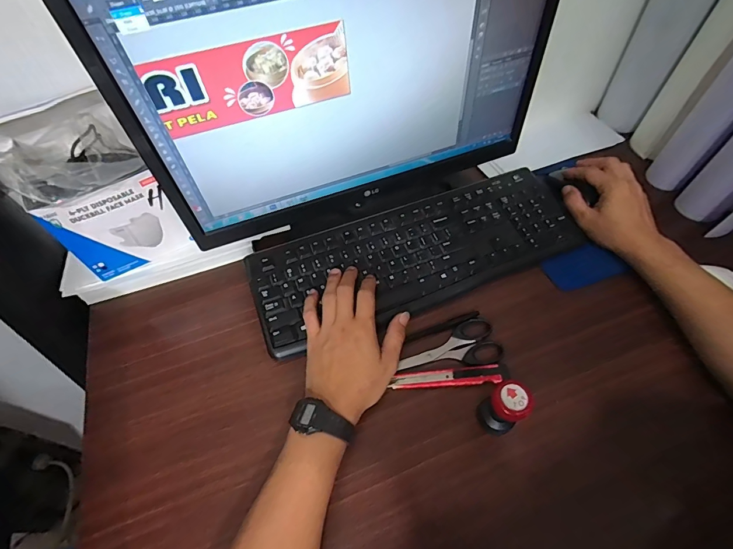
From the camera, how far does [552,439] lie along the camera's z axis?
0.384 metres

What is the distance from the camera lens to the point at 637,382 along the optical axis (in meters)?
0.410

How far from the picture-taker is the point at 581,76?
66.1 cm

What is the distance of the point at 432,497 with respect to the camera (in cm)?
36.0

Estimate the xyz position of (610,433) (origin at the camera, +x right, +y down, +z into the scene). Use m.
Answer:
(0.256, 0.167, 0.386)

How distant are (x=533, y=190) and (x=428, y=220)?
0.170 metres

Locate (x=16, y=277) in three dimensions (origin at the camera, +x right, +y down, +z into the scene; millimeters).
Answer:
(-412, 3, 431)

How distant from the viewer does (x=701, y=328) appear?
0.414m

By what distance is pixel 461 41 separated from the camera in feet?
1.241

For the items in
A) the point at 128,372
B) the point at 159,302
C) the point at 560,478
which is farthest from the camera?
the point at 159,302

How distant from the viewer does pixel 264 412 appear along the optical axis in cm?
40.3

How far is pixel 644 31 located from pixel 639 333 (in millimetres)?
457

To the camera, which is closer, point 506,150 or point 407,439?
point 407,439

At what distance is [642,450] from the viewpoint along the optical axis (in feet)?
1.238

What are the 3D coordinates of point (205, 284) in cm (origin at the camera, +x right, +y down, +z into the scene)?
(-22.1, 1.3, 50.6)

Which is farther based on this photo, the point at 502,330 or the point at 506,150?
the point at 506,150

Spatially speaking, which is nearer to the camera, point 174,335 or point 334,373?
point 334,373

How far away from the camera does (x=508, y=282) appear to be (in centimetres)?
47.6

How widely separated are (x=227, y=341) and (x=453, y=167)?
16.68 inches

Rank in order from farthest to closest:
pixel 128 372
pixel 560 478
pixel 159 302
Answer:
pixel 159 302 → pixel 128 372 → pixel 560 478

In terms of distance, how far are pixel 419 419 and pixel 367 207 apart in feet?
1.044

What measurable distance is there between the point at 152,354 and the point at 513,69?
541mm

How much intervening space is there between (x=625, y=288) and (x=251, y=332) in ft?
1.557
